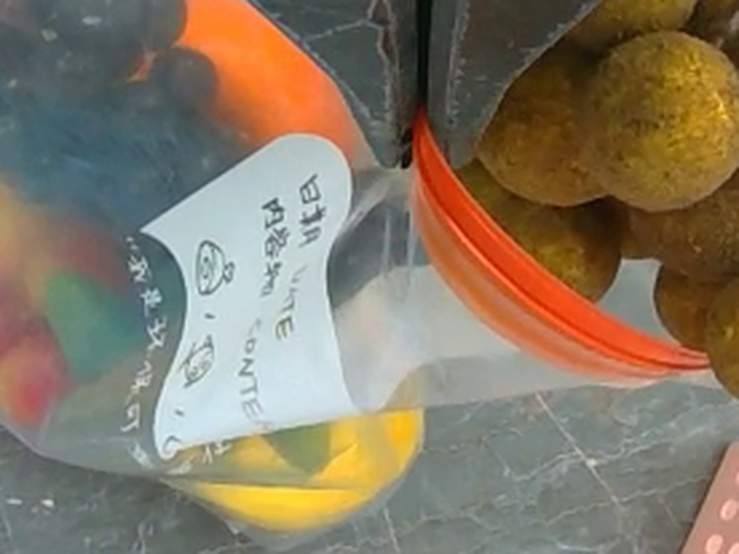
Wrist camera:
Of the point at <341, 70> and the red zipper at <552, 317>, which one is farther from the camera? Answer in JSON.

{"estimate": "red zipper at <552, 317>"}

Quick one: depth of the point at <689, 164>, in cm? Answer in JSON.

{"estimate_cm": 12.3}

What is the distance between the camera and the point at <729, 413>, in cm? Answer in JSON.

{"estimate_cm": 42.5}

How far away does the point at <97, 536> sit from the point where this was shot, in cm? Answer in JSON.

{"estimate_cm": 35.6}

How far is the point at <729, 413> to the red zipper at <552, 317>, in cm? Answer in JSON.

{"estimate_cm": 32.0}

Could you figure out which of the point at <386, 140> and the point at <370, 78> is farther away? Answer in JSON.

{"estimate": "point at <386, 140>"}

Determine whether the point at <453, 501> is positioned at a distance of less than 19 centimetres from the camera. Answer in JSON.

{"estimate": false}

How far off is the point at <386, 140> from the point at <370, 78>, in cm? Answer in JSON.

{"estimate_cm": 2.3}

